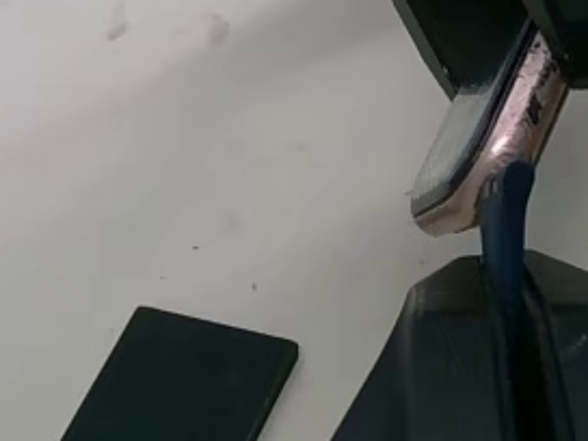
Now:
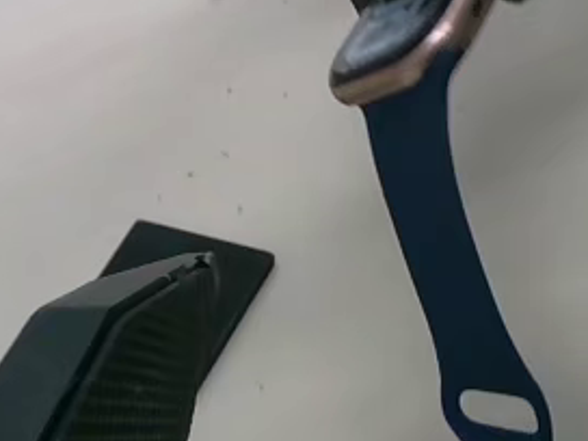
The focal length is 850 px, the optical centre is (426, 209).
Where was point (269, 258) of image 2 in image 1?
[292, 348]
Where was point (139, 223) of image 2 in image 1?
[141, 310]
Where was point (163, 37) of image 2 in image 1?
[159, 88]
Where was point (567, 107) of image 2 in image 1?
out of view
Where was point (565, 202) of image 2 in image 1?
out of view
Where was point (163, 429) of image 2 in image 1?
on the gripper
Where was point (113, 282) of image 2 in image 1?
on the gripper
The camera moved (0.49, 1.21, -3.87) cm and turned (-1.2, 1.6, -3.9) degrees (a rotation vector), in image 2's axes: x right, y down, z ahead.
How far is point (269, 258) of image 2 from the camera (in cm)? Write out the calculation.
In image 1: (292, 348)
Lens distortion: small
With the camera's turn undone = (292, 348) rotated by (1.2, -1.6, 3.9) degrees = (259, 320)
Parallax in y = 320 - 258 = 62 px
Pixels from centre = 320 - 209 = 111 px
Depth = (focal length * move down - pixels from centre * move ahead) / parallax = (850 * 1.21 - 111 * (-3.87)) / 62 = (1028.5 - (-429.57)) / 62 = 1458.07 / 62 = 23.5 cm
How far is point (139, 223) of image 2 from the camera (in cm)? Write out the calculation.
In image 1: (141, 310)
Lens distortion: small
With the camera's turn undone = (141, 310) rotated by (1.2, -1.6, 3.9) degrees = (109, 272)
Parallax in y = 272 - 223 = 49 px
Pixels from centre = 272 - 209 = 63 px
Depth = (focal length * move down - pixels from centre * move ahead) / parallax = (850 * 1.21 - 63 * (-3.87)) / 49 = (1028.5 - (-243.81)) / 49 = 1272.31 / 49 = 26.0 cm
